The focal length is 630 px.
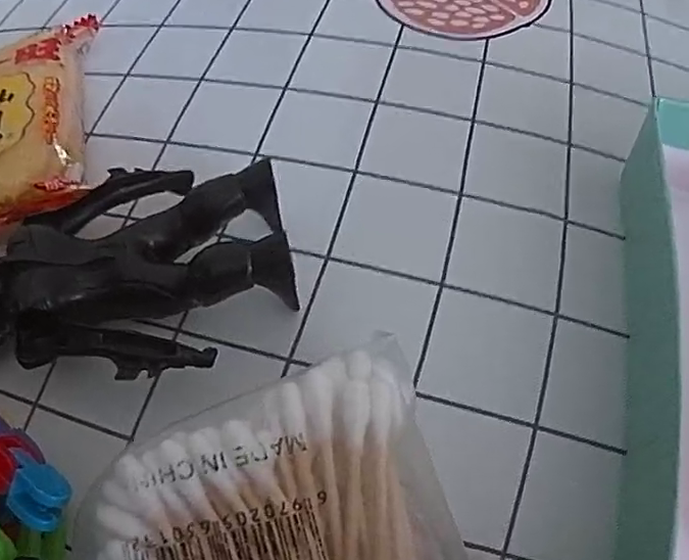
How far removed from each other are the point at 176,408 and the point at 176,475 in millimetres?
41

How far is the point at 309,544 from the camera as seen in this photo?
0.095m

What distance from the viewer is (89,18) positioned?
20.7cm

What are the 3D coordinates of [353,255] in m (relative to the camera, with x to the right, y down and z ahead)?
(0.002, -0.006, 0.160)

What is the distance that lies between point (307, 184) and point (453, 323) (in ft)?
0.186

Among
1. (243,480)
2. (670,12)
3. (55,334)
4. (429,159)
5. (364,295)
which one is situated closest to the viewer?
(243,480)

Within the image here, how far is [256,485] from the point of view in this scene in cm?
10.1

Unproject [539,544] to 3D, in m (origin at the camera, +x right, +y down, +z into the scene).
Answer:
(0.043, 0.054, 0.122)

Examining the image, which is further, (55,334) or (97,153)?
(97,153)

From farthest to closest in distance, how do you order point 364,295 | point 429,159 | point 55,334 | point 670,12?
point 670,12
point 429,159
point 364,295
point 55,334

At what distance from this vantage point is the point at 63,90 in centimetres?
17.7

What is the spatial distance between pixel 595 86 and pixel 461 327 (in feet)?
0.346

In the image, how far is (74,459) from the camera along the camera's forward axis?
13.5cm

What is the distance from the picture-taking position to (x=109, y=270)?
5.38 inches

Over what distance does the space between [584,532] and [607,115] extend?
0.128m

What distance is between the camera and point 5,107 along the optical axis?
166 mm

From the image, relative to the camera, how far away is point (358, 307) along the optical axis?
0.501 feet

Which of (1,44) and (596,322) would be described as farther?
(1,44)

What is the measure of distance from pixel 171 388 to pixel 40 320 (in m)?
0.036

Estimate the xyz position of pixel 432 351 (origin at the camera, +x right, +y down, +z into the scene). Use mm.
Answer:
(21, 16, 146)

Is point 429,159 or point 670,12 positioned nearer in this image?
point 429,159

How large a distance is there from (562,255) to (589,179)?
0.030 meters

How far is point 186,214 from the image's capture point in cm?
14.4
